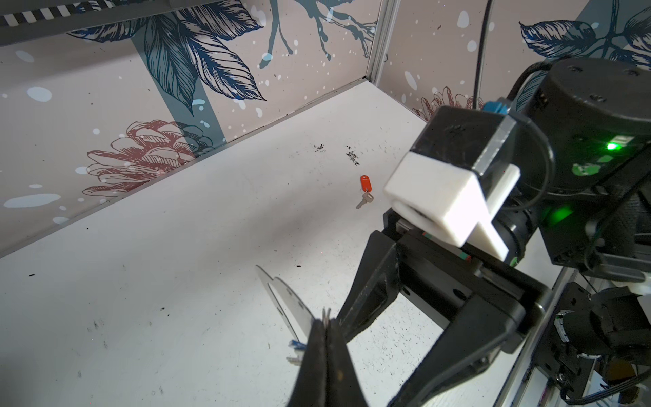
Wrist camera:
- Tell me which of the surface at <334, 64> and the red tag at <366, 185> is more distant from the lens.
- The surface at <334, 64>
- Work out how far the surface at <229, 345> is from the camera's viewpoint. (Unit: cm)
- Approximately 37.3 cm
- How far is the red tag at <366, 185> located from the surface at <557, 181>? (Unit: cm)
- Approximately 42.7 cm
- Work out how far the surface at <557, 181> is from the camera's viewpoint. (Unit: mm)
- Approximately 140 mm
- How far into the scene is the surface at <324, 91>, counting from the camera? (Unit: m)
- Approximately 0.764 m
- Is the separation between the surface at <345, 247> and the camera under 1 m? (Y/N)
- Y
